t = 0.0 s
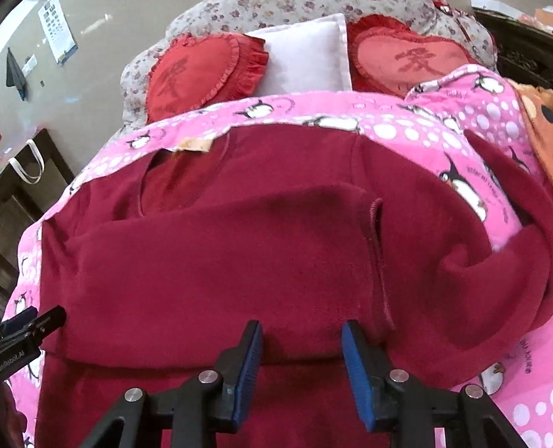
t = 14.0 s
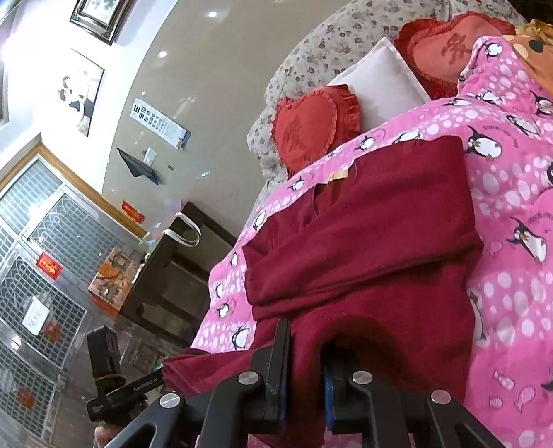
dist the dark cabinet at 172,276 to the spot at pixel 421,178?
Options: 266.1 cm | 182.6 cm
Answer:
266.1 cm
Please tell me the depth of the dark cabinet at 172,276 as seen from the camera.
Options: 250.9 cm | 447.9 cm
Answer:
250.9 cm
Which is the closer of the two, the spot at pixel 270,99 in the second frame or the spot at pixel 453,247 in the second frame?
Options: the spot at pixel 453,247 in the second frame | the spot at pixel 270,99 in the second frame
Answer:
the spot at pixel 453,247 in the second frame
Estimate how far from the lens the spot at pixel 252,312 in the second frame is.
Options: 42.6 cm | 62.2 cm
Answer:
42.6 cm
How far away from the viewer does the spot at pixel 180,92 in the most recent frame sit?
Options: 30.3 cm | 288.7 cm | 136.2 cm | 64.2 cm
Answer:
136.2 cm
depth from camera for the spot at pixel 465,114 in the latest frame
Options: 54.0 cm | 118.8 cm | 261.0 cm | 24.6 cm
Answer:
24.6 cm
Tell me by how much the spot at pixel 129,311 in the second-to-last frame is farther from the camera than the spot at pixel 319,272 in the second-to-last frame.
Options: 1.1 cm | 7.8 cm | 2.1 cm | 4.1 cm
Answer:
2.1 cm
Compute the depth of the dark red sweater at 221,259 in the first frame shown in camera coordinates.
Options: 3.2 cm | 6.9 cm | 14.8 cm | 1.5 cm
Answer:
14.8 cm
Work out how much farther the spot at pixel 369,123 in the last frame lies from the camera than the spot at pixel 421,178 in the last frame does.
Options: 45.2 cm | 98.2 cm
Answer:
45.2 cm
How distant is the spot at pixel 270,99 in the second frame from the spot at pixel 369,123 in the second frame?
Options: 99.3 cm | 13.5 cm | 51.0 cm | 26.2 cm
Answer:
51.0 cm
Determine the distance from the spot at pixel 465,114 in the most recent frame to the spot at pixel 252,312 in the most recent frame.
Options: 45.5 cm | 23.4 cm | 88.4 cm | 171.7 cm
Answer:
45.5 cm
